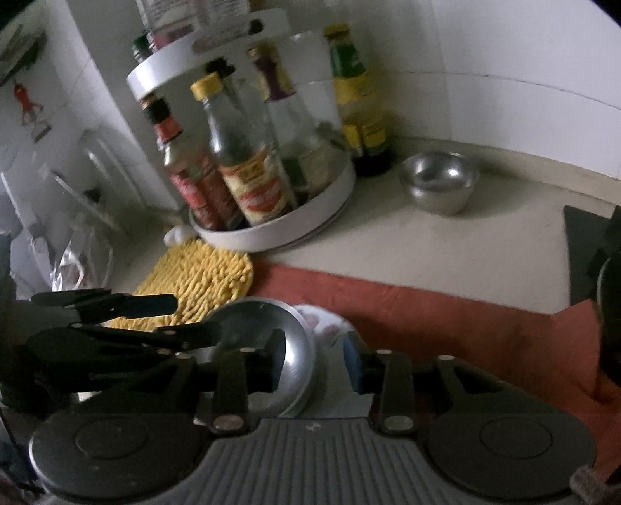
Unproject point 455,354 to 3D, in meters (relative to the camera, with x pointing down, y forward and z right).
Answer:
(0.083, 0.248, 0.140)

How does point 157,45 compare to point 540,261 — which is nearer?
point 157,45

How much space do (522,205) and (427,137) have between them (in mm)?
204

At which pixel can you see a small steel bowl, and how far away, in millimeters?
[439, 183], 374 millimeters

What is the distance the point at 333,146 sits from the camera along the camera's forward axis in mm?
466

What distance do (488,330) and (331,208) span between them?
0.27 m

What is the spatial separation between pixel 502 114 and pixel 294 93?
12.58 inches

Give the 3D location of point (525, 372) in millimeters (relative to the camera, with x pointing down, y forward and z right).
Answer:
(99, 207, 203)

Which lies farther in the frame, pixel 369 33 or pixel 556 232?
pixel 369 33

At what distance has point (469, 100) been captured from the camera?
34.7 cm

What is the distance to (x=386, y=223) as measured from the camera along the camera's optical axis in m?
0.40

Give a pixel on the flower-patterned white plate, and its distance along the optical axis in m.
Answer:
(326, 323), 0.286 m

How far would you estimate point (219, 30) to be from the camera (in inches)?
8.83

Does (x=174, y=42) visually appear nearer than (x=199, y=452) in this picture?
No

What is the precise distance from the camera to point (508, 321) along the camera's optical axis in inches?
9.75

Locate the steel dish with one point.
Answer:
(268, 323)

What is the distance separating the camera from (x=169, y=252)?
487 millimetres

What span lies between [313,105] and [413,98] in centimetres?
20.3

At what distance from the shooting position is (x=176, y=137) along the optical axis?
31.8cm

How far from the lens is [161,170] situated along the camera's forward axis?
477mm
